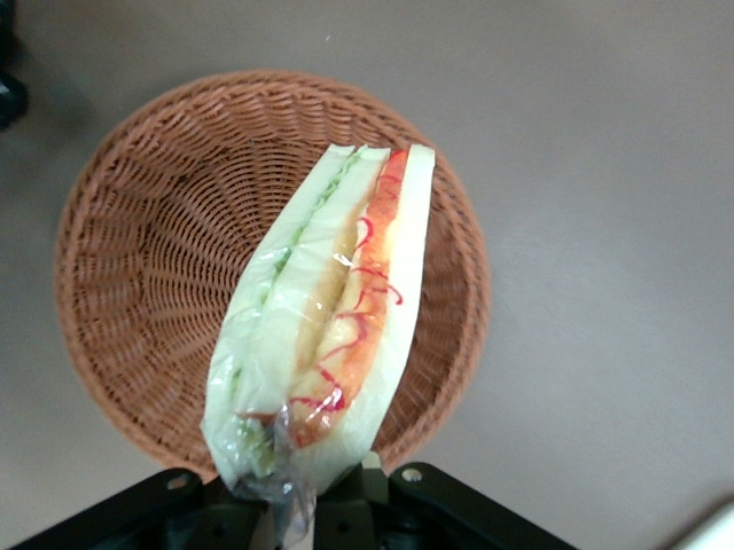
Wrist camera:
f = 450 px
Next: the basket at <138, 275> or the sandwich at <333, 309>, which is closer to the camera?
The sandwich
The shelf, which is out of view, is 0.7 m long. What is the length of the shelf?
0.7 m
Is pixel <474, 154> nearer than 15 centimetres to the camera or not? Answer yes or no.
No
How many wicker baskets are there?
There is one wicker basket.
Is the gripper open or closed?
Closed on an item
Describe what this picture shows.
A black gripper holds a plastic-wrapped sandwich with a red and orange filling over a round brown wicker basket on a plain grey surface.
